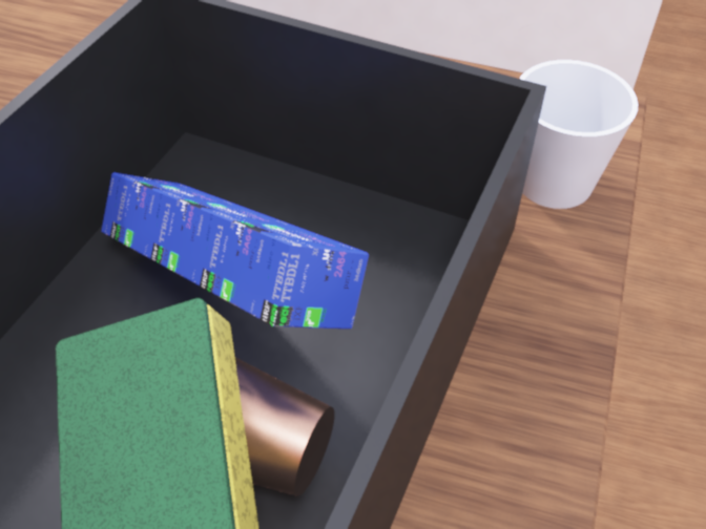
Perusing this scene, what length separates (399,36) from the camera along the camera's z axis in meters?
0.94

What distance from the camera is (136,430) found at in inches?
13.19

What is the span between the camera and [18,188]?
1.468 ft

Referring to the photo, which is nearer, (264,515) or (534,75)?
(264,515)

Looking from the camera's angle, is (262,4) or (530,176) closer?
(530,176)

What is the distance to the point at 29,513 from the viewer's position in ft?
1.33

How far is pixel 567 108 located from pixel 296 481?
12.98 inches

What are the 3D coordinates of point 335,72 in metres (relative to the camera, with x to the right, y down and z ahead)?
(-0.011, -0.119, 0.492)

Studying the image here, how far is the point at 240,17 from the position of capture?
0.49m

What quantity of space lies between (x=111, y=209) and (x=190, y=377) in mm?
186

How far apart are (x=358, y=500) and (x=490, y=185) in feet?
0.58

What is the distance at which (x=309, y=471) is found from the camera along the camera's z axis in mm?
392

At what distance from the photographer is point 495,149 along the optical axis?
48.2 cm

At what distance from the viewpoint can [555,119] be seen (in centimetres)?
55.9

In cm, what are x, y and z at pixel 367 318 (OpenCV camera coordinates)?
(0.9, 3.3, 48.3)

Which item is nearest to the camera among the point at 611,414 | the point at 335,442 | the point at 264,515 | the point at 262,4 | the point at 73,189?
the point at 264,515

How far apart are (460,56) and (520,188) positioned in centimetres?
49.0
